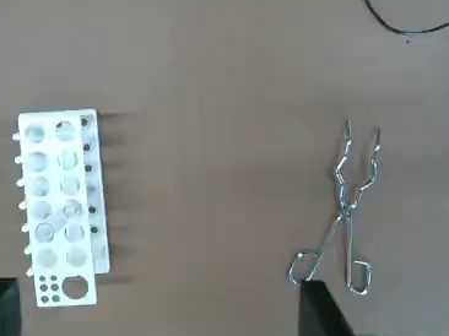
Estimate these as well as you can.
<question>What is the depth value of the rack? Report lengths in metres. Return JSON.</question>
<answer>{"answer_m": 0.538}</answer>
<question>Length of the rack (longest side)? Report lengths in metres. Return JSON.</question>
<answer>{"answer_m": 0.224}</answer>
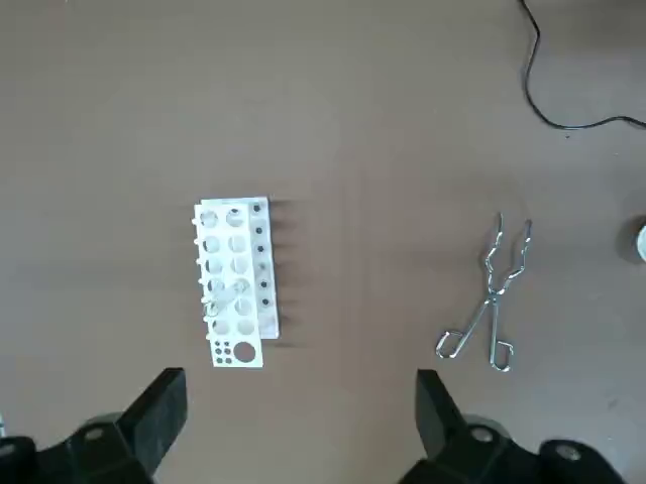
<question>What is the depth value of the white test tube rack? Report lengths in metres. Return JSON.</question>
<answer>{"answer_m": 0.503}</answer>
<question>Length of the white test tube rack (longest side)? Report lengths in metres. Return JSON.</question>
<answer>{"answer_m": 0.228}</answer>
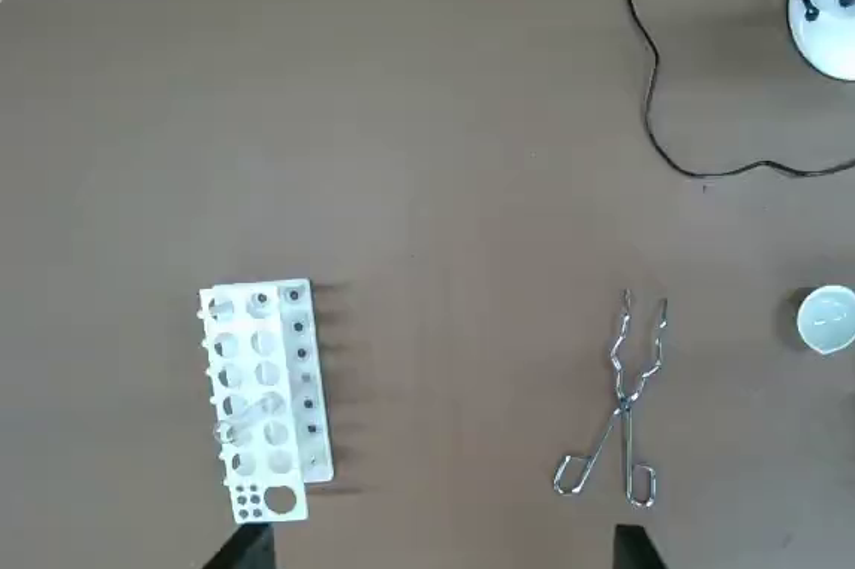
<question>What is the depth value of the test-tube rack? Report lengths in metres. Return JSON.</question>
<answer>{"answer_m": 0.522}</answer>
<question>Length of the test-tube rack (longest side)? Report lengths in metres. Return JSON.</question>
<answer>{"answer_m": 0.222}</answer>
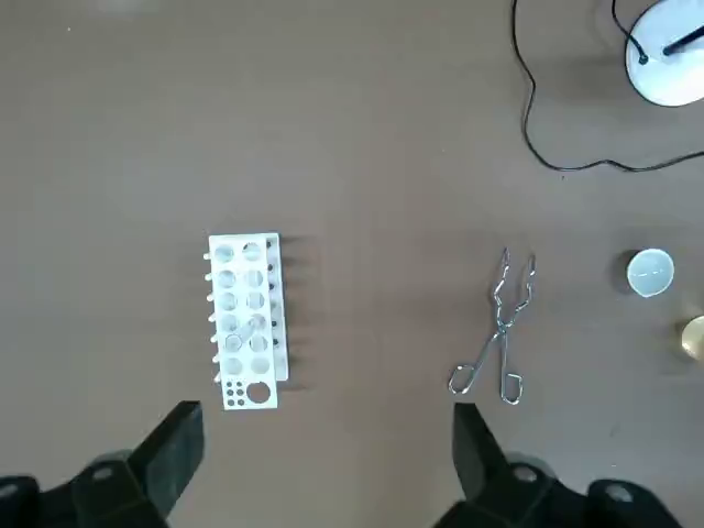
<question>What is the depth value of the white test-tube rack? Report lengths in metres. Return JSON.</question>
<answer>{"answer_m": 0.535}</answer>
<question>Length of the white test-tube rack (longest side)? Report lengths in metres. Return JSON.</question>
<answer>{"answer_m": 0.223}</answer>
